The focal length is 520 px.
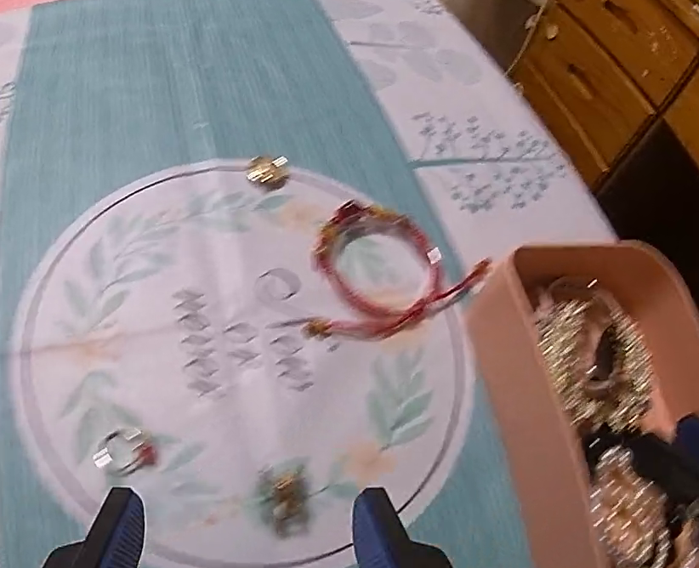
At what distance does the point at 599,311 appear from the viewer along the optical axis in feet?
0.812

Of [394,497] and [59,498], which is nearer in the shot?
[59,498]

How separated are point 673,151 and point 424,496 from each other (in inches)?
34.01

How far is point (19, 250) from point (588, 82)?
96.1 centimetres

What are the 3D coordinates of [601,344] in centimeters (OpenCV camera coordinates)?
(12.8, 2.6, 24.1)

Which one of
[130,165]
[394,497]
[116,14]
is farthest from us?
[116,14]

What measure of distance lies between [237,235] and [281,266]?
0.088ft

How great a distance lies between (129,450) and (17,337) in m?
0.072

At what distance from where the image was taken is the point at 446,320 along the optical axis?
0.249 m

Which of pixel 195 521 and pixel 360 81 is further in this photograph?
pixel 360 81

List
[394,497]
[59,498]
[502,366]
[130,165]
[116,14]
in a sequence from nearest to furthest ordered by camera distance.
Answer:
[59,498], [394,497], [502,366], [130,165], [116,14]

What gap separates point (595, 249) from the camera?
245 millimetres

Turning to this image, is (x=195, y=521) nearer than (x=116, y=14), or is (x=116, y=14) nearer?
(x=195, y=521)

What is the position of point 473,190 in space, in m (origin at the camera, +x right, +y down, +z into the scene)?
(0.075, -0.057, 0.305)

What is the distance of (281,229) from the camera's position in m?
0.253

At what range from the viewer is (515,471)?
21.3 cm

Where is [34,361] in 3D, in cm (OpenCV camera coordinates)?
(-12.9, 3.0, 18.6)

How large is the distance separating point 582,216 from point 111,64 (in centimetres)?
32.1

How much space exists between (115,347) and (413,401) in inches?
5.09

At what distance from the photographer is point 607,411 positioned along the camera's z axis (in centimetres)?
22.4

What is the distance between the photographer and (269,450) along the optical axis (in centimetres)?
19.4

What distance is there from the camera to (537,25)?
943 mm

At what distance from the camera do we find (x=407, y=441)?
0.212 metres
